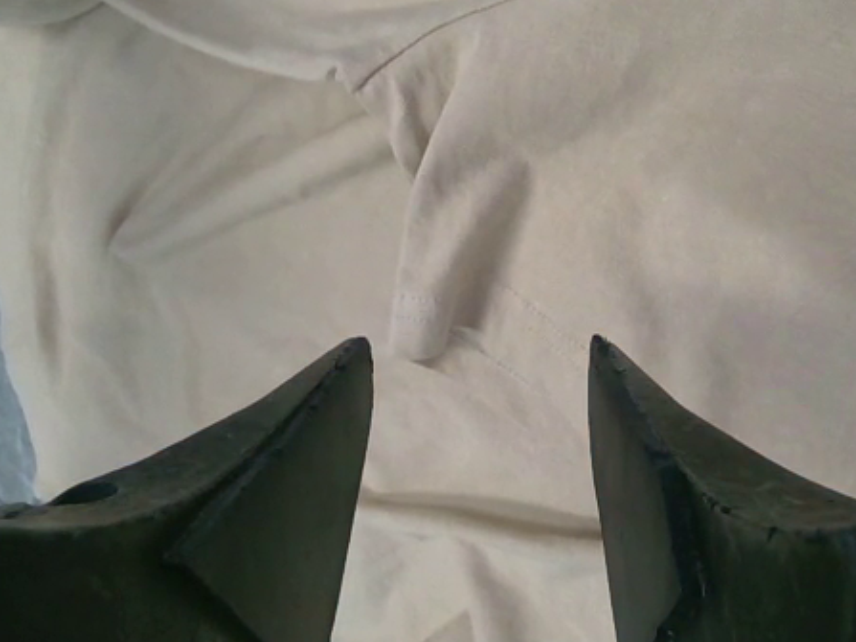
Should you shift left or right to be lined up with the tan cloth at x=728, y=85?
right
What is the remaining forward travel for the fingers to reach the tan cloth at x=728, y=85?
72 mm
